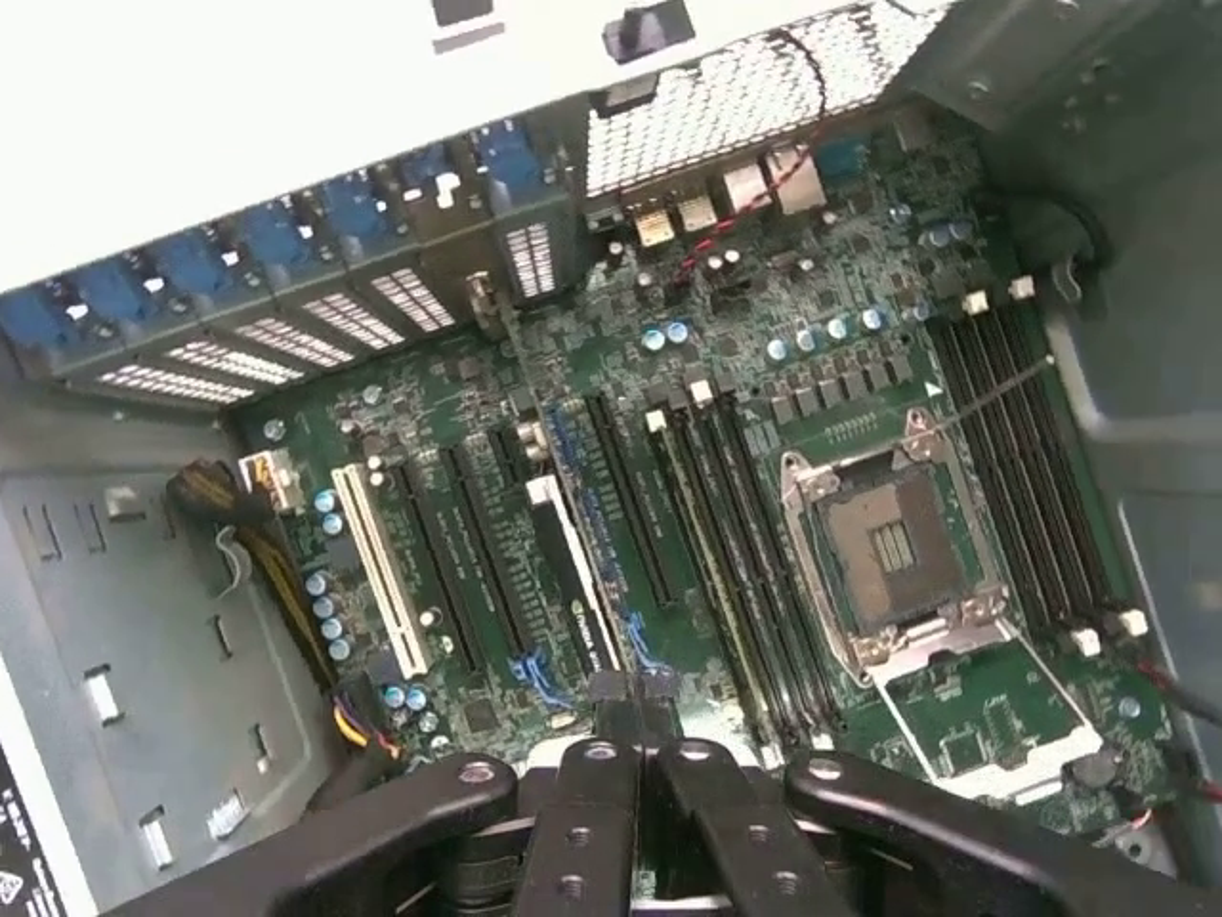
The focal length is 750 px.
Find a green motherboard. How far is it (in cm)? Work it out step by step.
Location: (757, 478)
Edges: (386, 719), (1075, 442)
Size in pixels = √((1075 − 386)² + (719 − 442)²) = 743 px
Actual size ≈ 30.6 cm
Depth = focal length × actual size ÷ size in pixels = 750 × 30.6 ÷ 743 = 30.9 cm
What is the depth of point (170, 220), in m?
0.153
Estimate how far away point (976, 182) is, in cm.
31.2
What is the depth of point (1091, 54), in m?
0.214
